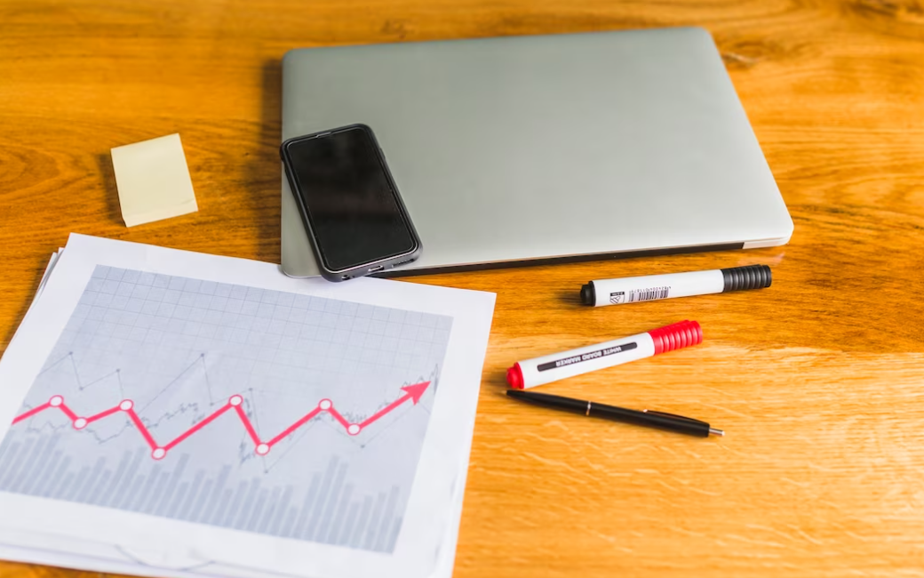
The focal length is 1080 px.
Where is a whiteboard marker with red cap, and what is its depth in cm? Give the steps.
Location: (603, 354)
Opposite edges: (507, 380), (701, 330)
Span in the image = sqrt((701 - 507)**2 + (380 - 330)**2) = 200 px
True span ~ 12.9 cm
Depth = focal length * true span / span in the image = 1080 * 12.9 / 200 = 69.7 cm
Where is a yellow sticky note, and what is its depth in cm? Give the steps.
Location: (153, 180)
Opposite edges: (146, 140), (160, 219)
Span in the image = sqrt((160 - 146)**2 + (219 - 140)**2) = 80 px
True span ~ 5.6 cm
Depth = focal length * true span / span in the image = 1080 * 5.6 / 80 = 75.6 cm
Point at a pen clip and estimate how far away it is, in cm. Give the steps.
Location: (675, 416)
Opposite edges: (642, 410), (708, 423)
Span in the image = sqrt((708 - 642)**2 + (423 - 410)**2) = 67 px
True span ~ 4.2 cm
Depth = focal length * true span / span in the image = 1080 * 4.2 / 67 = 67.7 cm
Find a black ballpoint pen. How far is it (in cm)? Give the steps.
Location: (620, 413)
Opposite edges: (507, 393), (723, 432)
Span in the image = sqrt((723 - 507)**2 + (432 - 393)**2) = 219 px
True span ~ 13.8 cm
Depth = focal length * true span / span in the image = 1080 * 13.8 / 219 = 68.1 cm
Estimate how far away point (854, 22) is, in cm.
92.0
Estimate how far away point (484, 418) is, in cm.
68.0
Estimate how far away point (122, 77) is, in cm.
83.4
